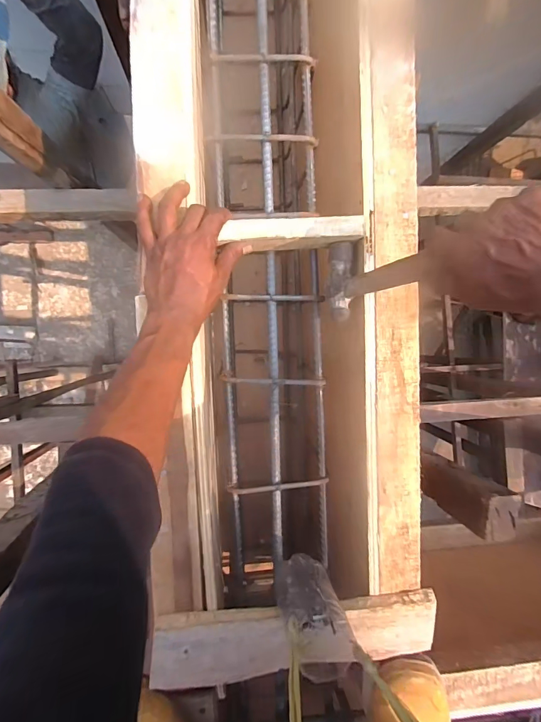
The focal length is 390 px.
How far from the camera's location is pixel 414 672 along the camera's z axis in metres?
0.467

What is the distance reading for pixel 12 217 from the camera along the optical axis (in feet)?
2.707

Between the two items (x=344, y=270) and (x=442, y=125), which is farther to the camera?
(x=442, y=125)

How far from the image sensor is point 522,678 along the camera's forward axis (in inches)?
20.62

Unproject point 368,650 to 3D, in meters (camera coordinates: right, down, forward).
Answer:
(0.121, 0.357, 0.478)

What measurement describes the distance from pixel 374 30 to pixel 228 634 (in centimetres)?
73.6

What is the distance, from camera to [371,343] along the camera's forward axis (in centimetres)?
48.2

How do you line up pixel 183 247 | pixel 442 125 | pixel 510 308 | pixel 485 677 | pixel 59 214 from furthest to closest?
pixel 442 125, pixel 59 214, pixel 485 677, pixel 183 247, pixel 510 308

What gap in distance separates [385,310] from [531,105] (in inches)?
63.58

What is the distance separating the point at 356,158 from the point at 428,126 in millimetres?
1927

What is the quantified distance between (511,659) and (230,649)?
38.3 centimetres

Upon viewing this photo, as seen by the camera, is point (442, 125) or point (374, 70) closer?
point (374, 70)

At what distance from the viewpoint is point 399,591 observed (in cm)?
50.0

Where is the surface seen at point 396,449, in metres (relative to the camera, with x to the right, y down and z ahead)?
(0.159, 0.112, 0.488)

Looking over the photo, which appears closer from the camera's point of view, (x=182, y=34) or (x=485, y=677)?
(x=182, y=34)

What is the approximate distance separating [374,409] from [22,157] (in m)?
0.708

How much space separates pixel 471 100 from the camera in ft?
6.130

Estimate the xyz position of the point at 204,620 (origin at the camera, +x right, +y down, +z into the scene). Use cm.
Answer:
(-7.8, 30.9, 46.0)

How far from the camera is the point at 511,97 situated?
175.2 cm

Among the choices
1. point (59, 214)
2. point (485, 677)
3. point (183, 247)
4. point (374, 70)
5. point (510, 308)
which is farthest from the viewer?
point (59, 214)

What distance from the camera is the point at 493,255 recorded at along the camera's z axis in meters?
0.311

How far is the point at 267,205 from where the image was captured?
0.507 m
